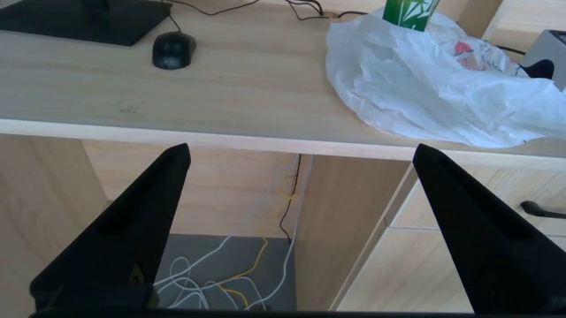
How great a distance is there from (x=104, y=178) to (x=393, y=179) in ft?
3.03

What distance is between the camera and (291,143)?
0.976 ft

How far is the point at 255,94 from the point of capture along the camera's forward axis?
355 mm

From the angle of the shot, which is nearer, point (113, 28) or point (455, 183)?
point (455, 183)

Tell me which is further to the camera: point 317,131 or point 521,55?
point 521,55

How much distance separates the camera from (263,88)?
366 mm

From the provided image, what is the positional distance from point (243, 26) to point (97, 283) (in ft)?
1.75

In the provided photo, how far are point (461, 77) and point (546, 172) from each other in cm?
20.5

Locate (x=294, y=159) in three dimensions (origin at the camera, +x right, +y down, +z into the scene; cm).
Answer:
(3.3, -1.4, 91.0)

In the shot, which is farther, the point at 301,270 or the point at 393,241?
the point at 301,270

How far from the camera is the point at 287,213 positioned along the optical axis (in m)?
1.08

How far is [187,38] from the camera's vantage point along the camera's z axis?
401 mm

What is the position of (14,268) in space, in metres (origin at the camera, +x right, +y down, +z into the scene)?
(-0.628, 0.243, 0.678)

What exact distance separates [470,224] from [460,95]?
20.3 centimetres

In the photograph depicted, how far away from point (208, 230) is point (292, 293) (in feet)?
1.34

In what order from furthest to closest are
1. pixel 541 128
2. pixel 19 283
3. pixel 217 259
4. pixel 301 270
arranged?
1. pixel 217 259
2. pixel 301 270
3. pixel 19 283
4. pixel 541 128

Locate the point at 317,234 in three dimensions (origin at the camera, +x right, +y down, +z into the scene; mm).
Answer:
(91, 193, 797)

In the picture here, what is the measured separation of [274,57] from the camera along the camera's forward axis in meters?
0.44

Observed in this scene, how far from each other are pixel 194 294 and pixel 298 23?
94.4cm

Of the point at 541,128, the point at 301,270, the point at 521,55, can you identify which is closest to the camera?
the point at 541,128

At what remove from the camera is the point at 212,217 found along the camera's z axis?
1.11m

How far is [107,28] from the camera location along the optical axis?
438 millimetres

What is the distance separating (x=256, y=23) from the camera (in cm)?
53.8
